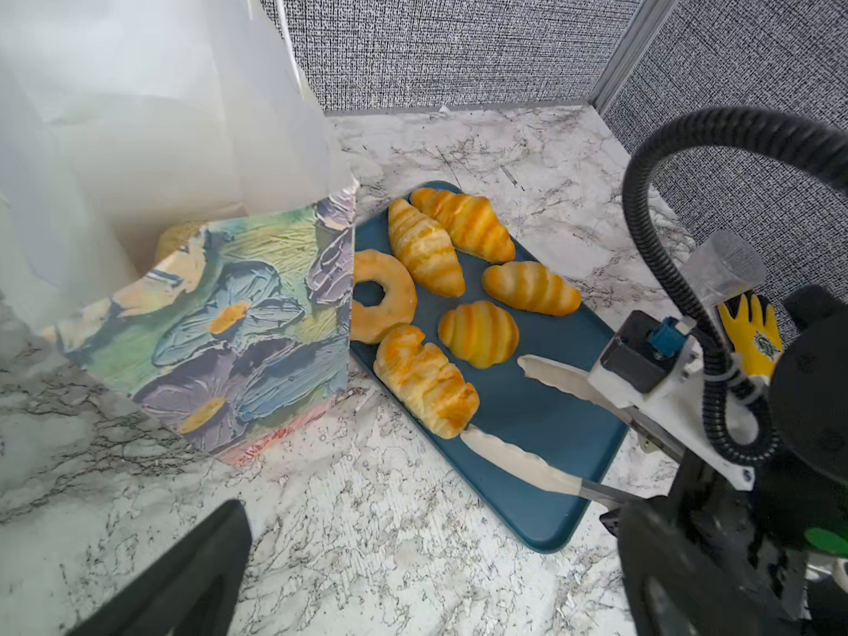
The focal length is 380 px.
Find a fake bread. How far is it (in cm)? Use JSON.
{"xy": [478, 331], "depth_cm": 39.8}
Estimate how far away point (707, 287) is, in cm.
51.6
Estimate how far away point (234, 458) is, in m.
0.297
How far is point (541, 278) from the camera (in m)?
0.463
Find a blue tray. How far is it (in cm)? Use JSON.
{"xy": [534, 420], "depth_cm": 41.5}
